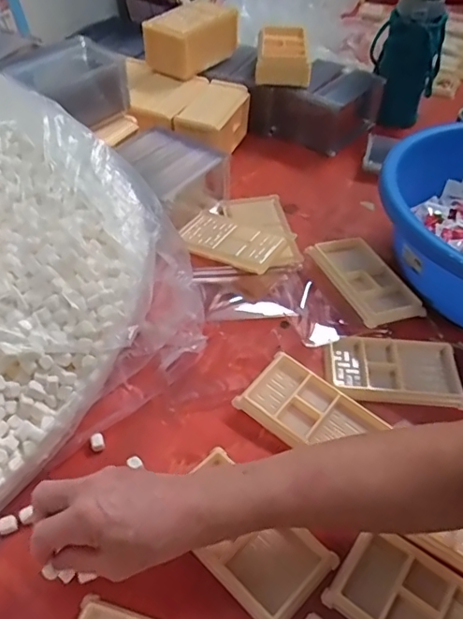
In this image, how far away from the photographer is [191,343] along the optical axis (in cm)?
53.9

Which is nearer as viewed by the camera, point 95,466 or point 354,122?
point 95,466

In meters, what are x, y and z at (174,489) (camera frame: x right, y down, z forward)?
(-0.040, 0.125, 0.360)

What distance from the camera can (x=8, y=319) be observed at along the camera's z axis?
0.464 metres

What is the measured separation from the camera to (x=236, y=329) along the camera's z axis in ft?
1.893

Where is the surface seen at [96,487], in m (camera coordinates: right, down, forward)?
(-0.092, 0.121, 0.352)

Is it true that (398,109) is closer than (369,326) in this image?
No

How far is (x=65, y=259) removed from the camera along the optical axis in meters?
0.492

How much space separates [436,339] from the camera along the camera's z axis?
1.900 ft

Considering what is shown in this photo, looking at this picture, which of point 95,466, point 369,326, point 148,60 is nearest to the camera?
point 95,466

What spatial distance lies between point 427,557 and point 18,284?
420mm

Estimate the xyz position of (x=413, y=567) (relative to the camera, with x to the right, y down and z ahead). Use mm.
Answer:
(143, 201, 408)

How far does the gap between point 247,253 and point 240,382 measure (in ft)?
0.571

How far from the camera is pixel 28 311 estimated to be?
473 millimetres

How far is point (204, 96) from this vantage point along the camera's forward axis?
2.718 feet

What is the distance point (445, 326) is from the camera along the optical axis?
584 mm

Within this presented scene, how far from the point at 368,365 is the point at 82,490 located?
1.032 feet

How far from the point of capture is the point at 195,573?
15.85 inches

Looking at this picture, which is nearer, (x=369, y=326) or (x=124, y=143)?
(x=369, y=326)

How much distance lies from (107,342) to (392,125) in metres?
0.664

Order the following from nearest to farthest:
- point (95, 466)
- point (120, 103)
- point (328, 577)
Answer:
point (328, 577) → point (95, 466) → point (120, 103)

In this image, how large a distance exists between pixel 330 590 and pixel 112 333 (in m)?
0.279

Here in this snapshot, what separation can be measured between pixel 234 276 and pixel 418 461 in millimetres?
341
